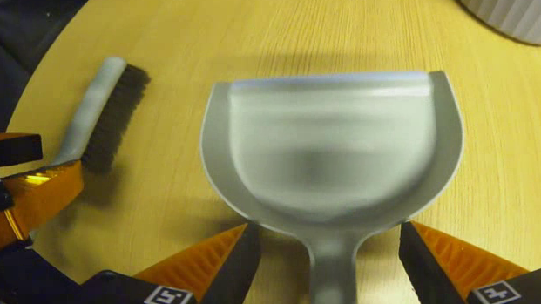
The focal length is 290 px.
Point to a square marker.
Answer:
(497, 293)

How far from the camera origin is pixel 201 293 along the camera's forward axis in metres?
0.094

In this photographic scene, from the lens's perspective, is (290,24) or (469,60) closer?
(469,60)

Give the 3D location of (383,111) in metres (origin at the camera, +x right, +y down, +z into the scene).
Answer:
(0.089, -0.035, 0.205)

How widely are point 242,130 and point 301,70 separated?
0.275ft

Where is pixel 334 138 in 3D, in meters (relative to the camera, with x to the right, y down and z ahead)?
(0.049, -0.012, 0.211)

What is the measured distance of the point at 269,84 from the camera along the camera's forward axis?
21.9 centimetres

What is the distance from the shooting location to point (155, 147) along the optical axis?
253 mm

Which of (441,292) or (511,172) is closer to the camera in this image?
(441,292)

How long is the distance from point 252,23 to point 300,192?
0.215 m

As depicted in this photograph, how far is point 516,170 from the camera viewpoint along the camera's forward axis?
6.48 inches

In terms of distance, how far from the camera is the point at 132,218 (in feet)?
0.773

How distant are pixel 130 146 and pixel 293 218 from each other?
181 mm

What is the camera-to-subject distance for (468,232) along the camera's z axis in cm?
16.5

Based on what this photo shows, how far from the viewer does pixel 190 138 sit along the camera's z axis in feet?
0.811

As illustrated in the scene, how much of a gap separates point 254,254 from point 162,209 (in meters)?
0.116

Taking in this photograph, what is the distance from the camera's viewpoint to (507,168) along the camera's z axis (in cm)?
16.8

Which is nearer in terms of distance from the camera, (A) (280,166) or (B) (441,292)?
(B) (441,292)
